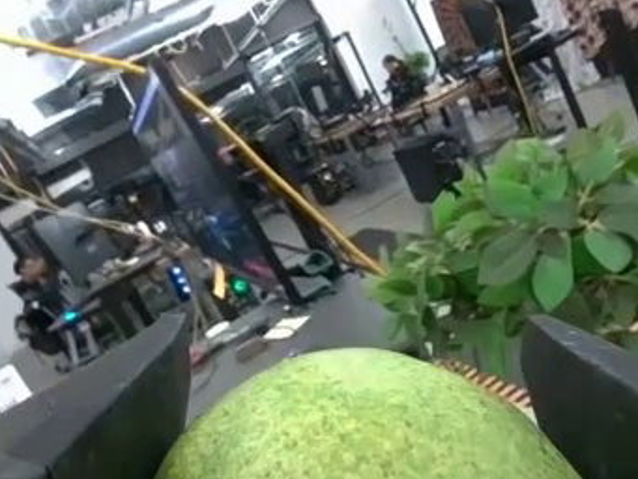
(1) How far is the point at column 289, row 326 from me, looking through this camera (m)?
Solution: ~1.224 m
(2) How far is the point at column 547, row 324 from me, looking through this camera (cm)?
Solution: ~10.1 cm
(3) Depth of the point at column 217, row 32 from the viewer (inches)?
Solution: ~219.7 in
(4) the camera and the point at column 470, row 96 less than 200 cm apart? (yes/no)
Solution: No
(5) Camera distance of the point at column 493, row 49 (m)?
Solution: ~4.739 m
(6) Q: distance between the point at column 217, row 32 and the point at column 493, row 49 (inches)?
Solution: ~97.2 in
